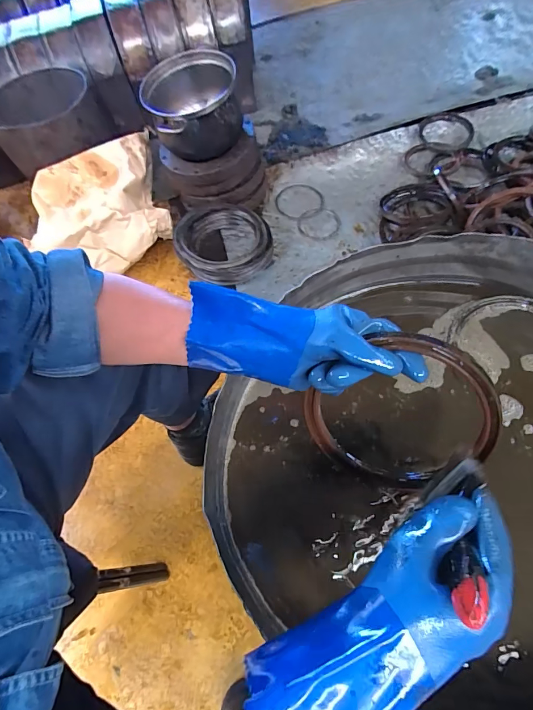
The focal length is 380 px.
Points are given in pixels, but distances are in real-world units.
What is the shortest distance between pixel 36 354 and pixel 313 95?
1.286m

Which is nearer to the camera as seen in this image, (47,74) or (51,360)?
(51,360)

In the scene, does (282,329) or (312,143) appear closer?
(282,329)

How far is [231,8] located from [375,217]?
2.346ft

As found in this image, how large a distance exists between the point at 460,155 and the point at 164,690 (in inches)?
55.15

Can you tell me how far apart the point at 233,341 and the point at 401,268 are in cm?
31.6

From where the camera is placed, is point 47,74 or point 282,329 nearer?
point 282,329

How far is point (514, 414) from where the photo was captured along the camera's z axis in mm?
459

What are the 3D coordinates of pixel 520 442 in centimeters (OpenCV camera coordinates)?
(31.8, 11.3, 44.3)

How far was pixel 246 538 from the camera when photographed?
16.67 inches

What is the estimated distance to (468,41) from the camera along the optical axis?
1492 mm

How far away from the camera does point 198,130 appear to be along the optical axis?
0.892m

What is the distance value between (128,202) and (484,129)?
1010 millimetres

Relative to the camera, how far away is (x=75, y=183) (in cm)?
98.9

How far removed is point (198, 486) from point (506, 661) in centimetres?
57.1

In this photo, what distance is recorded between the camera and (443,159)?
108.8 cm

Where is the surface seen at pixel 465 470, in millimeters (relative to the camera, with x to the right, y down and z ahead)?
(177, 105, 314)

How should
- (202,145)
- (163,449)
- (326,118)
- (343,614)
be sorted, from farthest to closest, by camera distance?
(326,118) → (202,145) → (163,449) → (343,614)

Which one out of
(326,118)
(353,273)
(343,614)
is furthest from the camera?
(326,118)

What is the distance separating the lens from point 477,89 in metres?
1.283

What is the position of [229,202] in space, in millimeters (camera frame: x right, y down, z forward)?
(-89, -359, 996)

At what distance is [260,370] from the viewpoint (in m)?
0.361

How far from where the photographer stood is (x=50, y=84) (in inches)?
44.68
